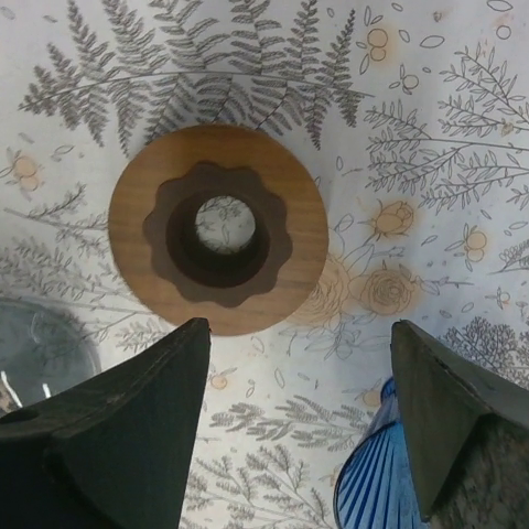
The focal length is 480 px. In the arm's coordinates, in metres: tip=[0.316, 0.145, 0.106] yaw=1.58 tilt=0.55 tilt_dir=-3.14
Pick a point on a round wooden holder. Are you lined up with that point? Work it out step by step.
Round wooden holder: at (240, 289)
Where the gripper would land: (301, 258)
Gap right in the picture ~ -0.028 m
Gap up in the picture ~ -0.015 m
Picture right, in the arm's axes = (cos(yaw), sin(yaw)) = (cos(1.58), sin(1.58)) = (-0.009, 1.000)
Picture up, in the arm's axes = (-sin(yaw), cos(yaw)) = (-1.000, -0.009)
Move = gap right * picture right + gap up * picture up = -0.028 * (-0.009, 1.000) + (-0.015) * (-1.000, -0.009) = (0.015, -0.028) m
Goal = tip + move = (0.316, 0.145) + (0.015, -0.028) = (0.331, 0.117) m
Distance to move = sqrt(0.015**2 + (-0.028)**2) = 0.032 m
Lined up (within 0.02 m)? 0.032 >= 0.02, so no
